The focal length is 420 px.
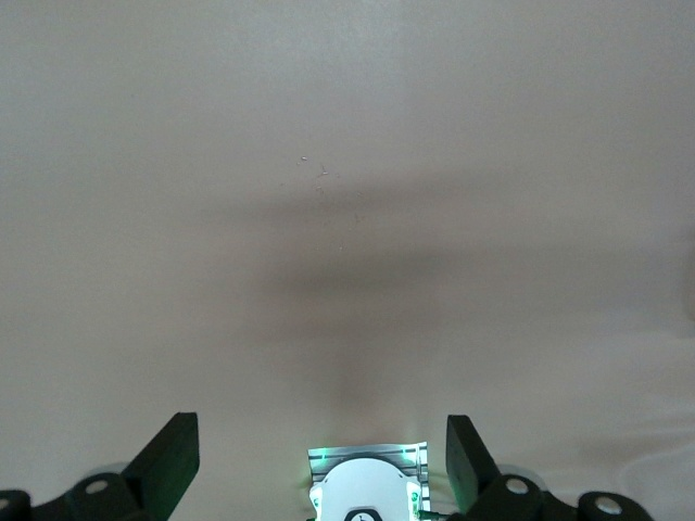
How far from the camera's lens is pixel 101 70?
47.5cm

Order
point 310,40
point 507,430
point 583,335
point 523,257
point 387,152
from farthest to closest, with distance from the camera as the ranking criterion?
point 507,430, point 583,335, point 523,257, point 387,152, point 310,40

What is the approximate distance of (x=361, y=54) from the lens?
0.469 m

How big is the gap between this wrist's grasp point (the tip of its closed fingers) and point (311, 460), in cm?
60.1

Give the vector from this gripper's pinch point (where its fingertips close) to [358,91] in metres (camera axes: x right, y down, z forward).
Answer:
(0.020, -0.262, 0.319)

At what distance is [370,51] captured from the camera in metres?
0.467

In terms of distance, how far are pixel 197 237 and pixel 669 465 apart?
83.7cm

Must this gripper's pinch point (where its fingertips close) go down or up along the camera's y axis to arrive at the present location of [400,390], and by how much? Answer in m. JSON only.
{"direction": "down", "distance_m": 0.129}

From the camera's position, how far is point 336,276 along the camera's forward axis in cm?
57.2

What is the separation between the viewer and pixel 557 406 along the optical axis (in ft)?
2.146

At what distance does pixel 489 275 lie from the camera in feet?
1.870

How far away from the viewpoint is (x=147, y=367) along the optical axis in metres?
0.629

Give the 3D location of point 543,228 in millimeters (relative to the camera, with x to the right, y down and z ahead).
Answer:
(250, -48, 545)

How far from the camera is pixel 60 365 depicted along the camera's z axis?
0.628 metres

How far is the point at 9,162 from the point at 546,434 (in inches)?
33.70

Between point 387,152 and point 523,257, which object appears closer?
point 387,152

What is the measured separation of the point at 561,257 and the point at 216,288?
1.541ft

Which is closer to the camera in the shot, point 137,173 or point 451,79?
point 451,79

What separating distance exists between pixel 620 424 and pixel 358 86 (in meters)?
0.653

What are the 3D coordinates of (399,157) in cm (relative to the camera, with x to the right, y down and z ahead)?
(5.9, -13.0, 51.2)

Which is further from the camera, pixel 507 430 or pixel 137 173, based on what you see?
pixel 507 430

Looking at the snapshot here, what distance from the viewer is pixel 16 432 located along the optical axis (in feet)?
2.222

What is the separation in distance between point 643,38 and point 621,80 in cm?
4.4

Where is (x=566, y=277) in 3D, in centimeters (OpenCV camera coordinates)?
(29.4, 1.7, 57.1)

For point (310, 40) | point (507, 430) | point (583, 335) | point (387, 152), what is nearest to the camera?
point (310, 40)

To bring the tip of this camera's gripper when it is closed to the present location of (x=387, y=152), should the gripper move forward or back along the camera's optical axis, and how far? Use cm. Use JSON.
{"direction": "forward", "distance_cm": 34.5}

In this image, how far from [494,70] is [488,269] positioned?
24.7cm
